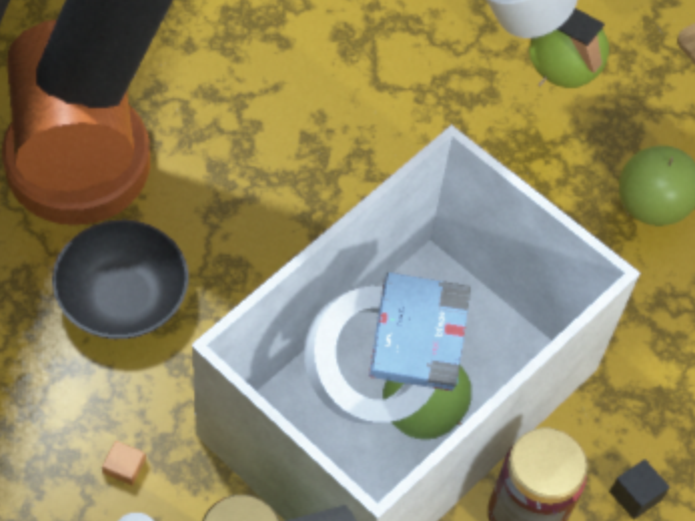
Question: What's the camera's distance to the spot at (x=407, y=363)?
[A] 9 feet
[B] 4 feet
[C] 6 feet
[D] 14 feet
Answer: [B] 4 feet

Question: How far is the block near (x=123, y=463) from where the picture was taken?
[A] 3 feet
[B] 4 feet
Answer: [B] 4 feet

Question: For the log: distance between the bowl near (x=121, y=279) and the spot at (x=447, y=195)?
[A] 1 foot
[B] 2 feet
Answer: [A] 1 foot

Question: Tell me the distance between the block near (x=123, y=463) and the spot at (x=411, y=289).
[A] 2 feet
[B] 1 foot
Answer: [B] 1 foot

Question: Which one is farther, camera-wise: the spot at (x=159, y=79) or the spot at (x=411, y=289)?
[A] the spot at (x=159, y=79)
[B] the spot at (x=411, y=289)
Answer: [A] the spot at (x=159, y=79)

